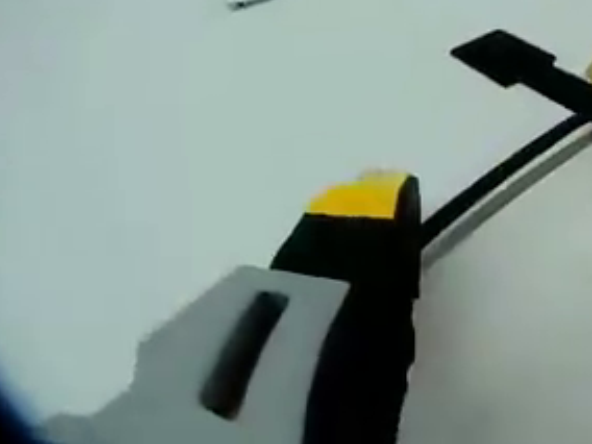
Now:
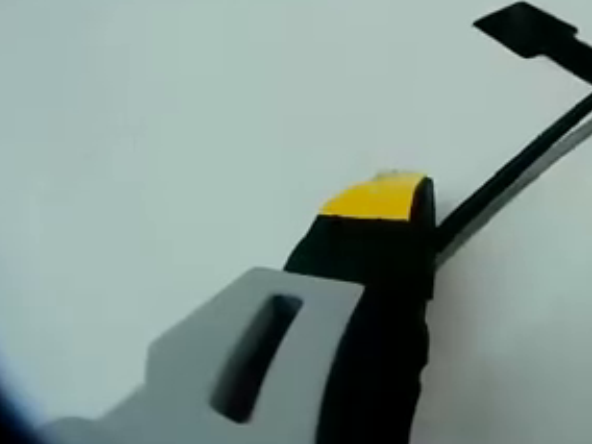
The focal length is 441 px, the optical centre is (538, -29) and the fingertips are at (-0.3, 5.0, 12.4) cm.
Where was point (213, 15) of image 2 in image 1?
[188, 42]
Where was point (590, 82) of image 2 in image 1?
[569, 107]
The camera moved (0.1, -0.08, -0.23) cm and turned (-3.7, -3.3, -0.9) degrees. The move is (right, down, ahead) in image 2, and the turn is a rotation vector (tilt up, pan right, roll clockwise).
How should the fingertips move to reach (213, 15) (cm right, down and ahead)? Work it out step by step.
In image 1: (188, 42)
Lens distortion: too large to triangulate
Depth by eye ~ 24.0 cm
Right of the camera ~ -22.2 cm
Down from the camera ~ 3.0 cm
Offset = (right, down, depth) - fingertips = (-22.2, 3.0, 24.0) - (-0.3, 5.0, 12.4) = (-21.9, -2.0, 11.6) cm
Between the fingers? no
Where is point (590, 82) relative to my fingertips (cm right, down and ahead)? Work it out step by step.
In image 1: (569, 107)
Lens distortion: small
Without the rotation = (569, 107) rotated by (3.7, 3.3, 0.9) degrees = (592, 78)
Disparity in y = 78 - 82 = -4 px, too small to triangulate
Depth by eye ~ 18.1 cm
Right of the camera ~ 2.2 cm
Down from the camera ~ 4.7 cm
Offset = (right, down, depth) - fingertips = (2.2, 4.7, 18.1) - (-0.3, 5.0, 12.4) = (2.5, -0.3, 5.7) cm
Between the fingers? no
